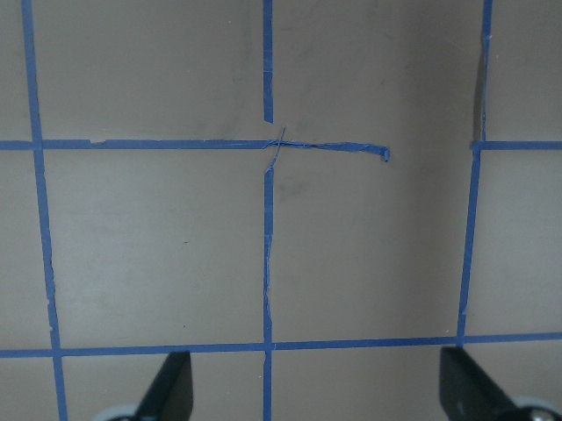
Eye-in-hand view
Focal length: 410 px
In this image, the depth of the spot at pixel (56, 187) is roughly 443 millimeters.
The camera is separated from the spot at pixel (3, 108) by 424 millimeters.
Measured point to point, the spot at pixel (454, 363) and the spot at pixel (428, 42) are 402 millimeters apart.
